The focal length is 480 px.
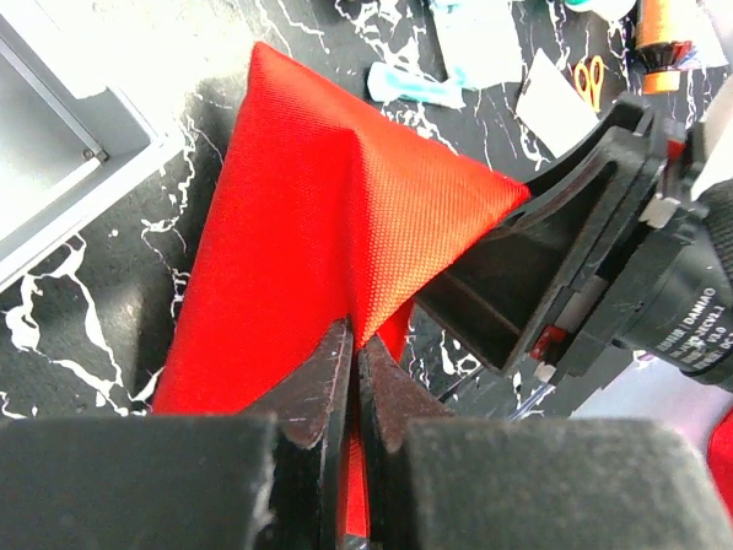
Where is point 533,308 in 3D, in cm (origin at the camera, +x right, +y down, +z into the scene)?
(6.3, 1.3, 18.2)

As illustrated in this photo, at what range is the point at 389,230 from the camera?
0.14 m

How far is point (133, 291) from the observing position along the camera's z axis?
23.6cm

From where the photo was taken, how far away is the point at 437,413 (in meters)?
0.08

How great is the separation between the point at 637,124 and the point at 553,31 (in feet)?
0.82

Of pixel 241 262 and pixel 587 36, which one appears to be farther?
pixel 587 36

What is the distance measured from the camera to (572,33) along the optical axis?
39.3cm

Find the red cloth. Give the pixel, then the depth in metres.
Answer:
(333, 208), 0.156 metres

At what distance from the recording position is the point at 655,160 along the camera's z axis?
13.5 centimetres

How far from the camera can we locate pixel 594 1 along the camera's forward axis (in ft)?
1.18

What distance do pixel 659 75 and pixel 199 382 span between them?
47.0cm

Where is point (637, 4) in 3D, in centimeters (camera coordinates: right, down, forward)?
(24.6, -24.5, 43.2)

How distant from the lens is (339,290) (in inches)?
5.90

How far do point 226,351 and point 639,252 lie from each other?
0.484ft

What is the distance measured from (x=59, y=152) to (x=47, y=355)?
93 mm

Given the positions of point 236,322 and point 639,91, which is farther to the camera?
point 639,91

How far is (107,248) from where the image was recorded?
22.6 centimetres

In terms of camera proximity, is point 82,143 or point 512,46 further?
point 512,46
